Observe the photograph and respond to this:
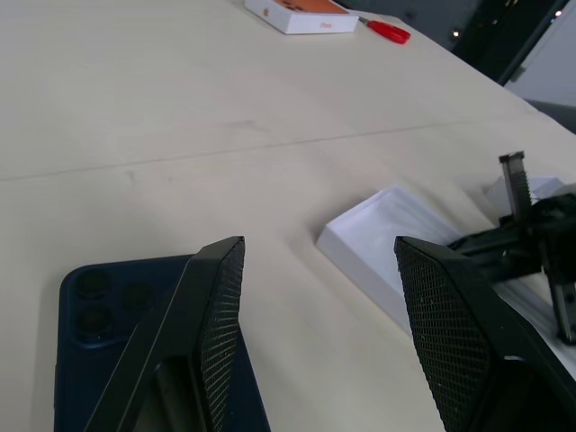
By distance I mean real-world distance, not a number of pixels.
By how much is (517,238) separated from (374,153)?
5.99 inches

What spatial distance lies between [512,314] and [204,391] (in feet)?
0.186

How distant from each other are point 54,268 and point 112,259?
1.03 inches

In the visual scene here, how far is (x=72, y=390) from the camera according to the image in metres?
0.131

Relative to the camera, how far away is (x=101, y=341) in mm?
145

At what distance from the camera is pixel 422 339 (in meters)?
0.084

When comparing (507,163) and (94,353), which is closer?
(94,353)

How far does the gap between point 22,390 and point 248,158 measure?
0.198m

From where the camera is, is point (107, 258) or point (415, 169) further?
point (415, 169)

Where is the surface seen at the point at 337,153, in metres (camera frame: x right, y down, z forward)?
(0.045, -0.059, 0.323)

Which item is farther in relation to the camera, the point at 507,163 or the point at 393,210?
the point at 393,210

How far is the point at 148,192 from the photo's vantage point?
0.226 m

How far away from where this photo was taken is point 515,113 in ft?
1.931

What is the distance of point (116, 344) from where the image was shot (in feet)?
0.482

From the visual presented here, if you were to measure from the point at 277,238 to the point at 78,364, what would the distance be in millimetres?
128

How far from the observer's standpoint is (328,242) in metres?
0.230

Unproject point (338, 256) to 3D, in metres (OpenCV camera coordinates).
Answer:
(0.032, 0.025, 0.226)

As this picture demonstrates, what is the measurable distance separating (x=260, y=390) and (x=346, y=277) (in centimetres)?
9.1

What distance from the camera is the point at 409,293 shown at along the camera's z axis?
0.306 feet

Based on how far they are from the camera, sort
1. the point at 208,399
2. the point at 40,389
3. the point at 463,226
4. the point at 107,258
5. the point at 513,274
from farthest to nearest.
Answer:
1. the point at 463,226
2. the point at 513,274
3. the point at 107,258
4. the point at 40,389
5. the point at 208,399

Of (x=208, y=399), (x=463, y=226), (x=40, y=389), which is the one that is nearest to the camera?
(x=208, y=399)

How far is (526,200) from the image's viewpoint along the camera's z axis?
0.225 metres

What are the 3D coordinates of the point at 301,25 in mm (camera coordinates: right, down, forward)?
(20, -284, 517)
